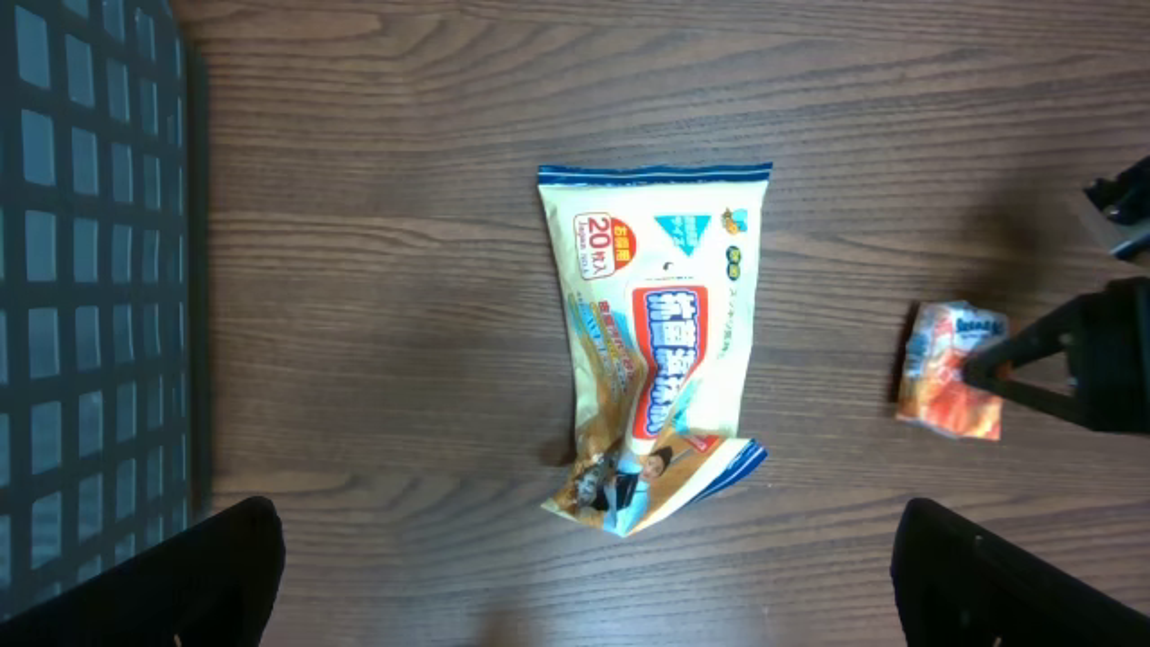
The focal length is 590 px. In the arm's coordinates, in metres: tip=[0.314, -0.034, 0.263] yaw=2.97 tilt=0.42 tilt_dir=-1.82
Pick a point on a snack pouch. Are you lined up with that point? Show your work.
Snack pouch: pixel (944, 405)
Where the gripper would land: (558, 363)
Error right in the picture: about 0.230 m
Error up in the picture: about -0.021 m
Picture right, in the arm's axes = (cos(yaw), sin(yaw)) = (cos(2.97), sin(2.97)) = (-0.985, 0.171)
Picture up, in the arm's axes = (-sin(yaw), cos(yaw)) = (-0.171, -0.985)
Move = error right * picture right + error up * picture up = 0.230 * (-0.985, 0.171) + (-0.021) * (-0.171, -0.985) = (-0.223, 0.060) m
New position = tip + move = (0.314, -0.034) + (-0.223, 0.060) = (0.091, 0.026) m
Distance to move = sqrt((-0.223)^2 + 0.060^2) = 0.231 m
Lined up (within 0.02 m)? 0.231 >= 0.02, so no
